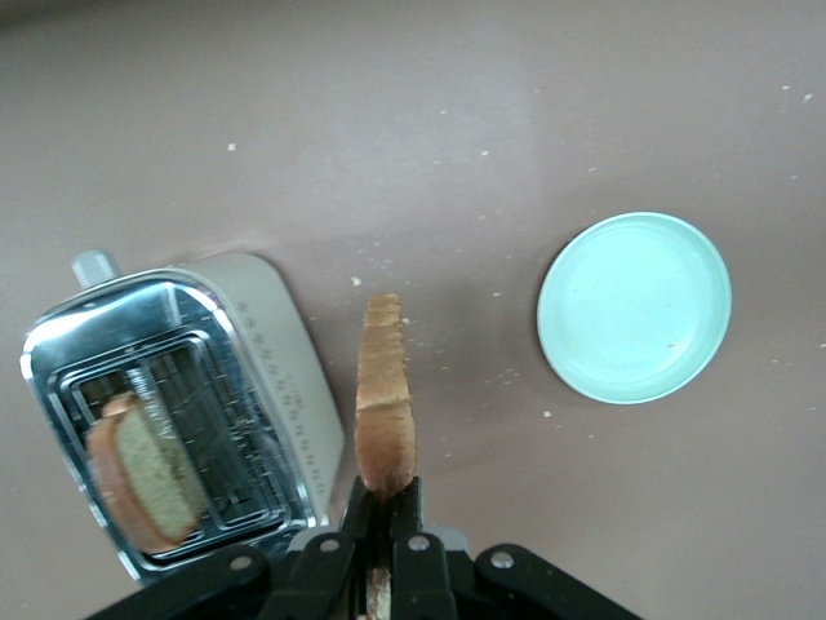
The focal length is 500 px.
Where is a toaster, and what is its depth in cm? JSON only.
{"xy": [204, 339], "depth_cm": 33.7}
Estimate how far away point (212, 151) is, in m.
0.483
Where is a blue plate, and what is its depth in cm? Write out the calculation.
Position in the image: (635, 297)
Endpoints: (563, 379), (705, 236)
Span in pixels = √((705 − 563)² + (379 − 236)²) = 202 px
Actual span ≈ 19.9 cm
Depth = focal length × actual span ÷ span in pixels = 500 × 19.9 ÷ 202 = 49.3 cm
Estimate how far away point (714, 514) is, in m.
0.578
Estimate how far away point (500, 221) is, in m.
0.505
